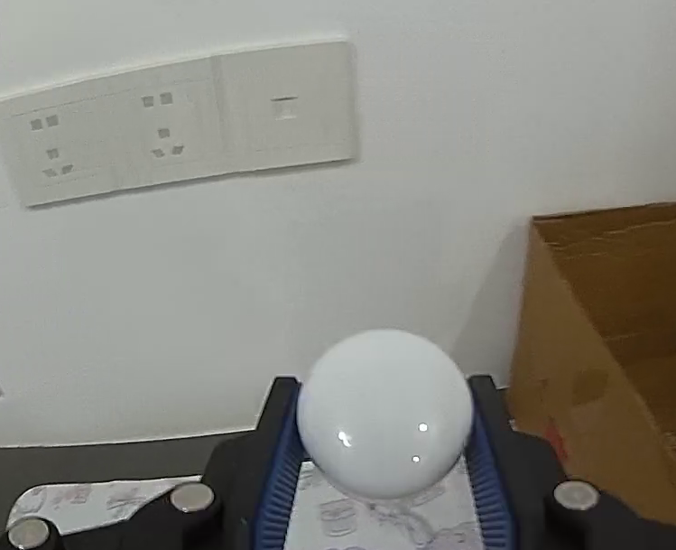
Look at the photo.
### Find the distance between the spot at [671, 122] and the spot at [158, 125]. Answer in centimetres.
39.3

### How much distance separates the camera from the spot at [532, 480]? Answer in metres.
0.079

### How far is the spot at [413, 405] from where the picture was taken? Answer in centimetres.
9.7

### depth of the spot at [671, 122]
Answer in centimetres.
38.0

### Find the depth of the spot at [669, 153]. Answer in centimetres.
39.8

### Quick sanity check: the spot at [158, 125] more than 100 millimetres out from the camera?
yes

